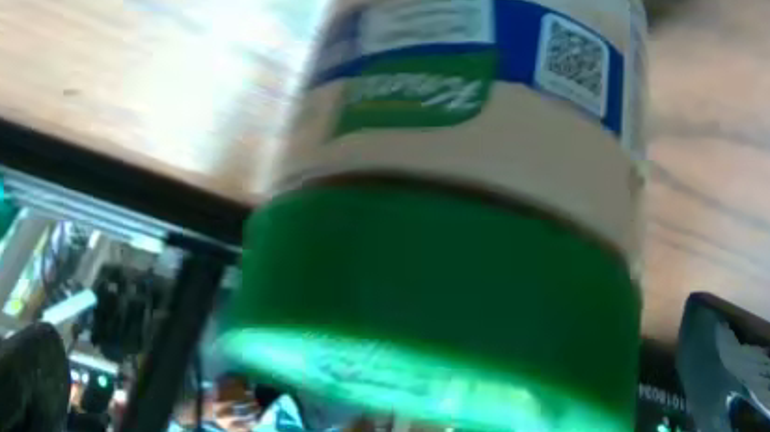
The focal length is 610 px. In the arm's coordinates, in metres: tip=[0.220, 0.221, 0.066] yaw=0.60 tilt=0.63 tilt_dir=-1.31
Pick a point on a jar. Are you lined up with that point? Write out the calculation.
Jar: at (465, 138)
Going straight down, the gripper lands at: (355, 357)
Error right in the image ≈ 0.009 m
Error up in the image ≈ 0.025 m
Image right, in the arm's axes = (cos(yaw), sin(yaw)) = (cos(0.60), sin(0.60)) = (0.825, 0.565)
Image up, in the arm's axes = (-sin(yaw), cos(yaw)) = (-0.565, 0.825)
Move = error right * image right + error up * image up = 0.009 * (0.825, 0.565) + 0.025 * (-0.565, 0.825) = (-0.007, 0.026) m
New position = tip + move = (0.220, 0.221) + (-0.007, 0.026) = (0.213, 0.247) m
Length of the move = sqrt((-0.007)^2 + 0.026^2) = 0.027 m
Lined up (within 0.02 m)? 0.027 >= 0.02, so no
